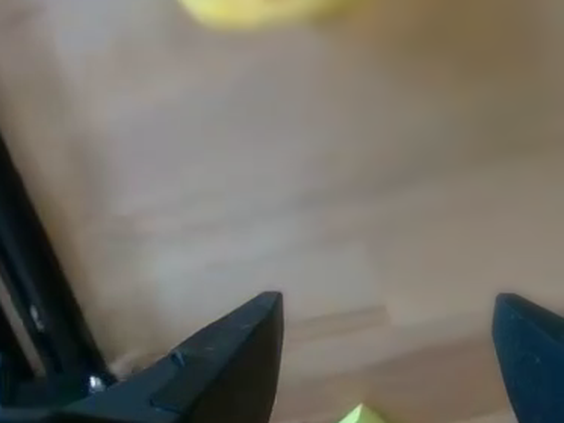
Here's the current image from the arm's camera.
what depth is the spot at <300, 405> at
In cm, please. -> 25.9 cm
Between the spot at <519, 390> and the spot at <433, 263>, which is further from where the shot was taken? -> the spot at <433, 263>
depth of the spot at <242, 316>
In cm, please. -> 9.1 cm
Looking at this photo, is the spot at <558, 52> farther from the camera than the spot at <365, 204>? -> no
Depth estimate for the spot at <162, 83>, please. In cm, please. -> 24.1 cm
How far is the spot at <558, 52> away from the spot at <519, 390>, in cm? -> 14.6 cm
